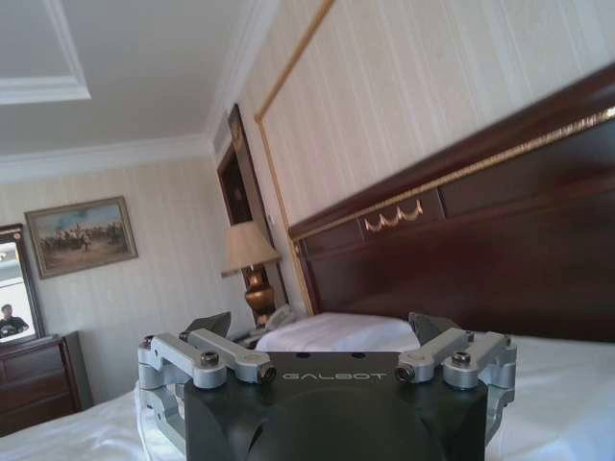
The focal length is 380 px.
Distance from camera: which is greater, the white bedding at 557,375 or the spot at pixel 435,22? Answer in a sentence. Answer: Between the spot at pixel 435,22 and the white bedding at 557,375, the one that lies farther from the camera is the spot at pixel 435,22.
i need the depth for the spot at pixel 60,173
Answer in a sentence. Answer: The spot at pixel 60,173 sits 3.38m from the camera.
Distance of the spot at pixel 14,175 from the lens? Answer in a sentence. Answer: Measured from the camera, the spot at pixel 14,175 is 3.25m away.
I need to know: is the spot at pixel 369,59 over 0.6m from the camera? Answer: yes
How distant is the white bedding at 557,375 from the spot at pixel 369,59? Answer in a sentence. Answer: A string stretched from the spot at pixel 369,59 to the white bedding at 557,375 would measure 1.15m.
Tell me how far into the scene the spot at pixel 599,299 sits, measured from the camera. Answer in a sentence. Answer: The spot at pixel 599,299 lies at roughly 0.79m from the camera.
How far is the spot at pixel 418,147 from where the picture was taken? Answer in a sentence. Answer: From the lens, the spot at pixel 418,147 is about 1.23m away.
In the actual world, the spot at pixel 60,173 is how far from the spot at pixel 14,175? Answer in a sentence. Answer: From the spot at pixel 60,173 to the spot at pixel 14,175 it is 0.34m.
